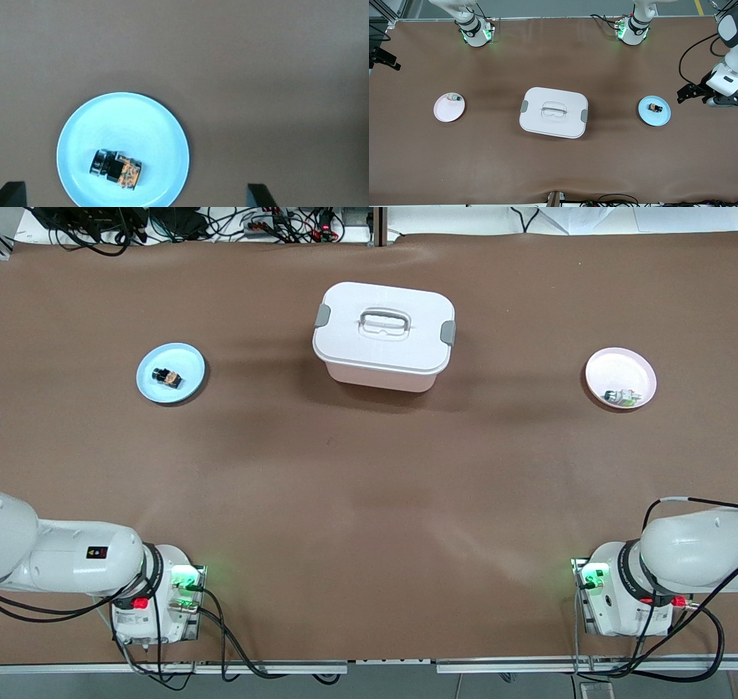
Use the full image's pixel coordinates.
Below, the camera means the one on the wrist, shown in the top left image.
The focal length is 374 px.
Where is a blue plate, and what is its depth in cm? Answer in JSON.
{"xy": [157, 136], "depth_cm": 52.9}
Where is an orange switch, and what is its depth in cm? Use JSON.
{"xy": [116, 169], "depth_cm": 50.6}
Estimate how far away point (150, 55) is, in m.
0.531
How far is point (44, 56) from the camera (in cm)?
53.6
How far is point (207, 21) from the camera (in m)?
0.527
